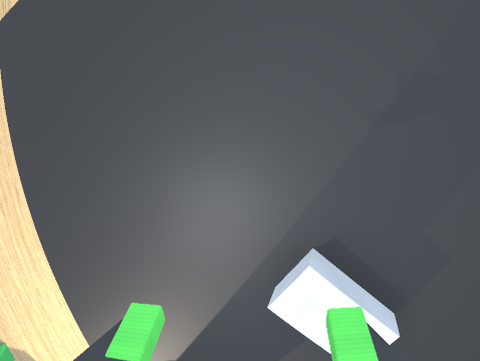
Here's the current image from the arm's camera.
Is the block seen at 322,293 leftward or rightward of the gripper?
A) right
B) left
A
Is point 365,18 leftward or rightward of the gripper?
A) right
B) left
A
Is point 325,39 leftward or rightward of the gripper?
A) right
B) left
A
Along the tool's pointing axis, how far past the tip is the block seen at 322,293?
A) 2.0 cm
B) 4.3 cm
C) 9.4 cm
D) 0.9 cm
C
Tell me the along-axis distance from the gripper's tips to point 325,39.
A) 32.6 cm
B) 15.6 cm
B
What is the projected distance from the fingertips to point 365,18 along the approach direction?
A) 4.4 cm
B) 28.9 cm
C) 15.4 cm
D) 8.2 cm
C
